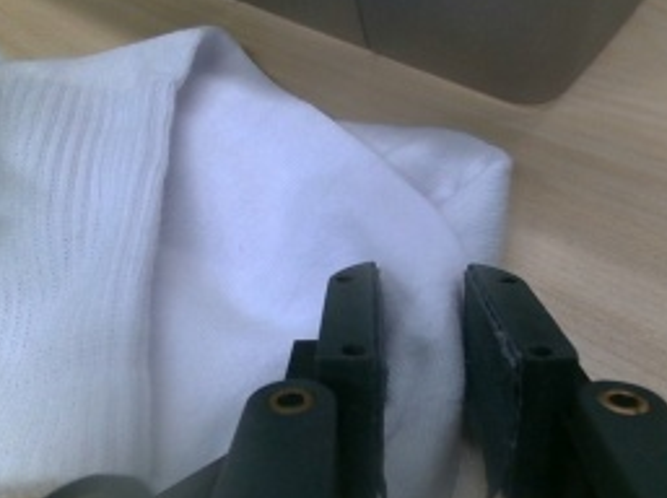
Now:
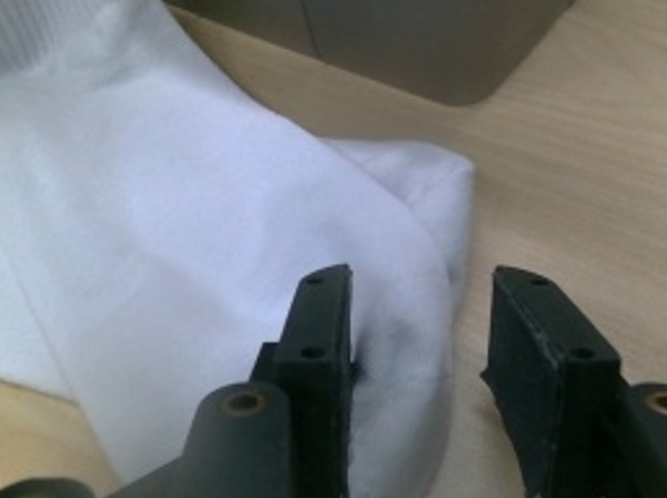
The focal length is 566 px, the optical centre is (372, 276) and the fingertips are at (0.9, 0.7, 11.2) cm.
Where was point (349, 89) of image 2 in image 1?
[400, 83]
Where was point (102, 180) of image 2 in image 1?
[113, 166]
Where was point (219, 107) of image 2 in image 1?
[238, 91]
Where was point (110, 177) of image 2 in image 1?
[121, 163]
